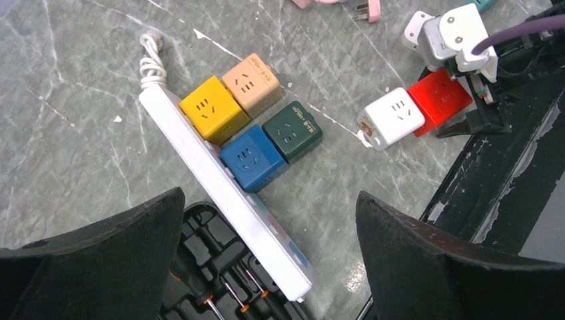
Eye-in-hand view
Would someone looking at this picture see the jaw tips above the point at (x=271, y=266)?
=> Yes.
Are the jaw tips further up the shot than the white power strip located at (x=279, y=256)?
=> Yes.
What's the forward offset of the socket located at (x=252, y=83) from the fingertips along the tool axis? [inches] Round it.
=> Something like 9 in.
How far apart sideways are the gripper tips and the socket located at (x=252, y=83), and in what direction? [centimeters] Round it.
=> Just about 3 cm to the left.
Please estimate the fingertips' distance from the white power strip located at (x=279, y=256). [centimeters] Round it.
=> Distance is 18 cm.
